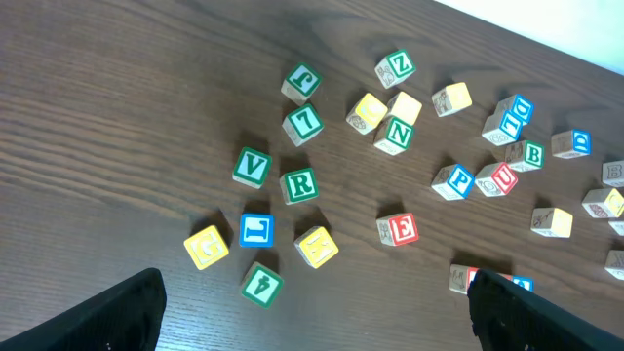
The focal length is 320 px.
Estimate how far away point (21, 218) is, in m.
0.276
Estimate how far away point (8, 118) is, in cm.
28.5
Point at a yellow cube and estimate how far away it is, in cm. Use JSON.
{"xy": [365, 117], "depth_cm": 34.3}
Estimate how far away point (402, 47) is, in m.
0.404
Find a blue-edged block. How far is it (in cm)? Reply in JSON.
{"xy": [256, 223], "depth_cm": 29.7}
